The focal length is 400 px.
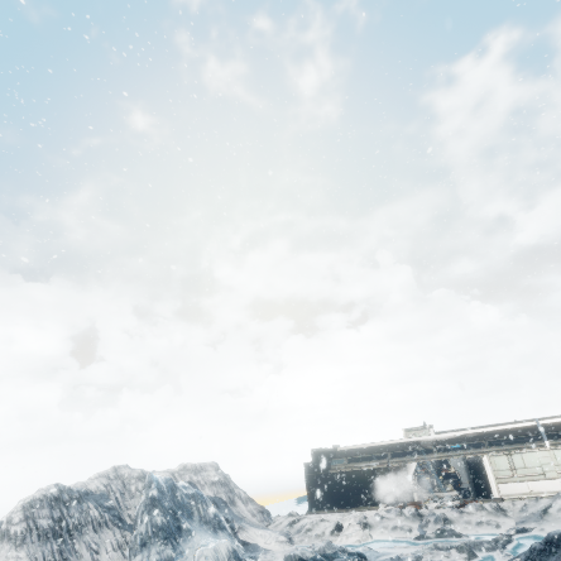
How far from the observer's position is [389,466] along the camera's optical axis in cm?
3139

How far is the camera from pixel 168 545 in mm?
22012

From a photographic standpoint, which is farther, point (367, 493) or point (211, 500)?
point (367, 493)

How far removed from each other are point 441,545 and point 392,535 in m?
6.09

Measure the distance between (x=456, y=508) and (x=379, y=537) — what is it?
17.1ft

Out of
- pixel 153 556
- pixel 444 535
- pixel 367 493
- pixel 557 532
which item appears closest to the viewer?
pixel 557 532

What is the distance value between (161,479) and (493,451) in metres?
23.3

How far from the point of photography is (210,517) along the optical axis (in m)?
25.5

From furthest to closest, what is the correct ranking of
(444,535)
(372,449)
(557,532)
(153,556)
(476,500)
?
1. (372,449)
2. (476,500)
3. (444,535)
4. (153,556)
5. (557,532)

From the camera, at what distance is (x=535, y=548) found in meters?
14.7

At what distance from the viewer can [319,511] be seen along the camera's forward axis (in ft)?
105

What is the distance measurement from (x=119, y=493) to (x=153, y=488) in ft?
9.90

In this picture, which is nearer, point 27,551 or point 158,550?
point 27,551

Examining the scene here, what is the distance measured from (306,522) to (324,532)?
2.70 metres

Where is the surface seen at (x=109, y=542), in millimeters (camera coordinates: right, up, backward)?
(-9780, -15056, -22340)

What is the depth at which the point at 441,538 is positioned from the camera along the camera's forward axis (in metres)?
22.5

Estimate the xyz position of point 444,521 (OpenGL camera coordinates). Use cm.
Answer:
(983, -1470, -2437)

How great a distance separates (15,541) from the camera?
752 inches

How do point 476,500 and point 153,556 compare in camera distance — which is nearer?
point 153,556

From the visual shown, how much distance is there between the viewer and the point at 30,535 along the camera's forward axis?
19725 mm

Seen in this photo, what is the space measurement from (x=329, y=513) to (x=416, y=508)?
7.62m

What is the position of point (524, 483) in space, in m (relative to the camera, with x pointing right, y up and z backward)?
(16.19, -13.66, -27.04)

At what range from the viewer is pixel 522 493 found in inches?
1060
